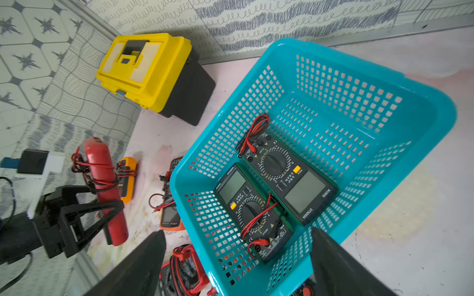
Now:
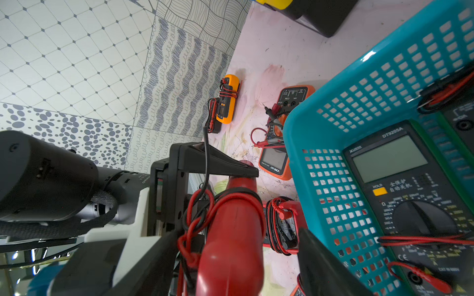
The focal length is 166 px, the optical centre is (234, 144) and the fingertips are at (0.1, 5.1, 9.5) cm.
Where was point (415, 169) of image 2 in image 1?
[242, 186]
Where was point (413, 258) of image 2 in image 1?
[254, 236]
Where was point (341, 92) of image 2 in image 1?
[198, 153]
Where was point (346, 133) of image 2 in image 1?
[213, 178]
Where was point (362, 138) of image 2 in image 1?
[220, 178]
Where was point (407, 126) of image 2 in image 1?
[235, 165]
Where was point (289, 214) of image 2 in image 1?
[188, 254]
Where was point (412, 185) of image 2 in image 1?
[244, 195]
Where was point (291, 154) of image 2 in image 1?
[176, 200]
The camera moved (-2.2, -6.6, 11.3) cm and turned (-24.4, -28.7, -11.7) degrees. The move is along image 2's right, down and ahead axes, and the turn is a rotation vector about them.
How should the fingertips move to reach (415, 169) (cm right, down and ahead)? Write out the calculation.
Same point in image 1: (242, 186)
Lens distortion: small
Without the rotation = (242, 186) rotated by (24.4, 28.7, 11.7) degrees = (332, 124)
Shift in x = 332 - 415 = -83 px
Pixels from centre = 332 - 234 = 98 px
Depth = (focal length · move right - pixels from centre · move ahead) / shift = (166 · (-2.2) - 98 · 11.3) / (-83) = (-365.2 - 1107.4) / (-83) = -1472.6 / (-83) = 17.7 cm
Right of the camera ≈ 19.4 cm
Down from the camera ≈ 2.5 cm
From the fingertips = (right, down, depth) - fingertips = (19.4, 2.5, 17.7) - (0.1, 5.1, 9.5) = (19.3, -2.6, 8.2) cm
Is that point where the fingertips would close? no
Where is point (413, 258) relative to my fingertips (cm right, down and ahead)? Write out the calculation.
Same point in image 1: (254, 236)
Lens distortion: small
Without the rotation = (254, 236) rotated by (24.4, 28.7, 11.7) degrees = (328, 175)
Shift in x = 328 - 413 = -85 px
Pixels from centre = 328 - 234 = 94 px
Depth = (focal length · move right - pixels from centre · move ahead) / shift = (166 · (-2.2) - 94 · 11.3) / (-85) = (-365.2 - 1062.2) / (-85) = -1427.4 / (-85) = 16.8 cm
Right of the camera ≈ 18.2 cm
Down from the camera ≈ 10.8 cm
From the fingertips = (right, down, depth) - fingertips = (18.2, 10.8, 16.8) - (0.1, 5.1, 9.5) = (18.1, 5.7, 7.3) cm
Is that point where the fingertips would close? no
